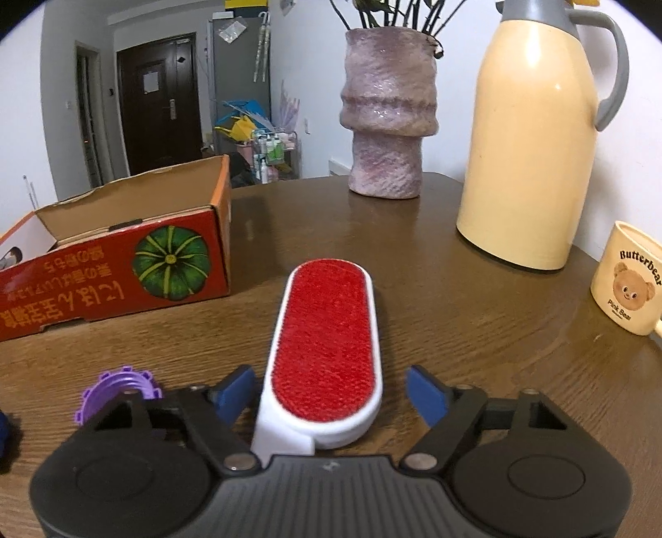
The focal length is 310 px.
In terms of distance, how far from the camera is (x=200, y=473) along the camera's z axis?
0.049 meters

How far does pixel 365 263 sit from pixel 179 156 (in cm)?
461.5

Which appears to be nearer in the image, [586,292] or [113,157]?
[586,292]

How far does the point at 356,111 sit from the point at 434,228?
18.2 centimetres

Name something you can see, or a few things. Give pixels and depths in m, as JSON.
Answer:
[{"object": "brush", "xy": [327, 344], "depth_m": 0.138}, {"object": "carton", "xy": [124, 248], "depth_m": 0.175}]

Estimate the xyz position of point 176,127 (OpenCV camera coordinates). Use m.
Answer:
(-2.200, -2.430, 3.479)

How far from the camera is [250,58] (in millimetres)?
2061

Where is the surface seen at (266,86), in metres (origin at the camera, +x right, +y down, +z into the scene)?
(-0.600, -1.942, 2.285)

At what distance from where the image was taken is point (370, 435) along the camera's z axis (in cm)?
13.9

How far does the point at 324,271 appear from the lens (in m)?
0.185

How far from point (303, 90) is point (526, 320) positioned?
1.782 m

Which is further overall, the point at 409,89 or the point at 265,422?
the point at 409,89

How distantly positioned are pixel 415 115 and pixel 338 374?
342 millimetres

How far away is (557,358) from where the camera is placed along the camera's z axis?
172 mm

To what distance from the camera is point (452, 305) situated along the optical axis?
22.1 cm

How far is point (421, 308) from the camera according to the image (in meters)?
0.218

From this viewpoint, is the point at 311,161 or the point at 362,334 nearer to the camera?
the point at 362,334

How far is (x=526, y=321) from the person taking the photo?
0.205 metres
